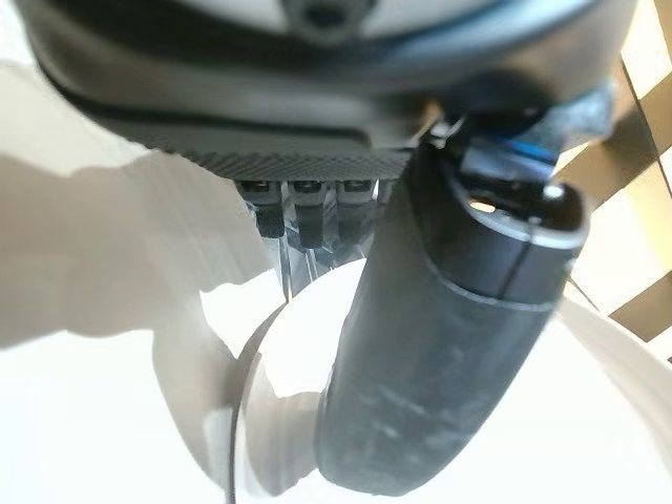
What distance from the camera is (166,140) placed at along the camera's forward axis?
6.3 centimetres

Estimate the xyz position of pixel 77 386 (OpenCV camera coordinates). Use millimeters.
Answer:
(-83, 37, 96)

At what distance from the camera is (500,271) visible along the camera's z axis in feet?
0.18

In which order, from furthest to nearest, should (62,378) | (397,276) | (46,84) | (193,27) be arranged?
(46,84), (62,378), (397,276), (193,27)

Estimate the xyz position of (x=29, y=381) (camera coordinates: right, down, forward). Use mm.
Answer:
(-90, 33, 88)

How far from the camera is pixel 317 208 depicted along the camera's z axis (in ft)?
0.44

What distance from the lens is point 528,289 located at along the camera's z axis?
0.06 meters

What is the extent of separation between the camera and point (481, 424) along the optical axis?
78 mm

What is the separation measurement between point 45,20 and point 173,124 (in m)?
0.02

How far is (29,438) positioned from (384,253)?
0.10m

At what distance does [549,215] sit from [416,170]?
0.02 m

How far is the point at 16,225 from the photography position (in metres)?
0.10

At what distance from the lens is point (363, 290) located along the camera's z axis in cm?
7.0

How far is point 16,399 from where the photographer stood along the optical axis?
8.4 cm

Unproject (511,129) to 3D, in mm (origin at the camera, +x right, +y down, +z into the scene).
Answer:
(27, -22, 53)

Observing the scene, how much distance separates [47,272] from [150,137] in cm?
8.1

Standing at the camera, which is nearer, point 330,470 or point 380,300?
point 380,300

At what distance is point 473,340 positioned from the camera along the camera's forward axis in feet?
0.20

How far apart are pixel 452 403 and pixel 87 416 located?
10.4cm

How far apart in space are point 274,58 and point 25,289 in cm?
11.0

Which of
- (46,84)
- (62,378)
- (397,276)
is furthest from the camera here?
(46,84)

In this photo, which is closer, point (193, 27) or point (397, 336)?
point (193, 27)

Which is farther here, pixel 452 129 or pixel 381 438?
pixel 381 438
